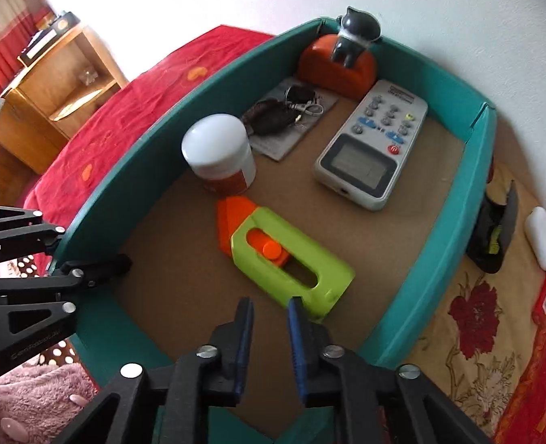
(1) Report the depth value at the spot at pixel (297,251). (Unit: meters)
Solution: roughly 0.136 m
(2) Does the spot at pixel (432,150) appear deeper in the image than the spot at pixel (124,360)?
Solution: yes
(3) What distance separates the spot at pixel (217,216) from the camera, in meters?
Solution: roughly 0.158 m
(4) Tell me the distance between the camera and the spot at pixel (442,262). (Unit: meters)
Solution: roughly 0.094 m
